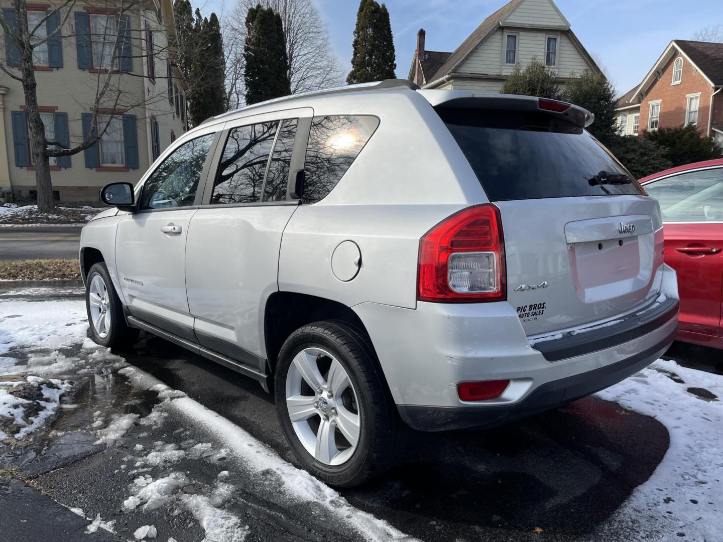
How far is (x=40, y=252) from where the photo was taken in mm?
11055

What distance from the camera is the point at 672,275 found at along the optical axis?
3.19m

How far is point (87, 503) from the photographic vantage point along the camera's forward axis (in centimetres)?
252

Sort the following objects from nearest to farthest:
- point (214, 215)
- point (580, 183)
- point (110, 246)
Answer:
point (580, 183) → point (214, 215) → point (110, 246)

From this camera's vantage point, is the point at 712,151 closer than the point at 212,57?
Yes

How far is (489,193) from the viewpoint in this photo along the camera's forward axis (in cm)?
228

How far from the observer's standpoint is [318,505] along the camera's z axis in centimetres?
251

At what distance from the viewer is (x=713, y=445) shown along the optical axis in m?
2.99

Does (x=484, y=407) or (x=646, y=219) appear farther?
(x=646, y=219)

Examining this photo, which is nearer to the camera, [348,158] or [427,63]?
[348,158]

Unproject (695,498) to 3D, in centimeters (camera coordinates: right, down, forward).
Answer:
(152, 103, 253)

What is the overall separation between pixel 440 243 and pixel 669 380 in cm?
265

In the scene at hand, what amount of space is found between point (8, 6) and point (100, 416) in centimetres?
2381

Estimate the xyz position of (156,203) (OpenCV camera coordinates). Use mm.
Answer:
(-1516, -499, 4109)

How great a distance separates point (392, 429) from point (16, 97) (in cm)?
2366

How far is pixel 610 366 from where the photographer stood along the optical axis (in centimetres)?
250

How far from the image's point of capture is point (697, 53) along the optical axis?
33531 millimetres

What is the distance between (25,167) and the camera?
69.4 ft

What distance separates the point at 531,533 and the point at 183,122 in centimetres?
3378

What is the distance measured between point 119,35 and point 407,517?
18.2 meters

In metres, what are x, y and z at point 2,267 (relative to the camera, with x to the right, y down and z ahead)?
(-5.21, -0.05, 8.05)

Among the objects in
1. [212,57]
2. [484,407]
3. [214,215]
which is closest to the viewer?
[484,407]

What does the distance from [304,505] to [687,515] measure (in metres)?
1.67
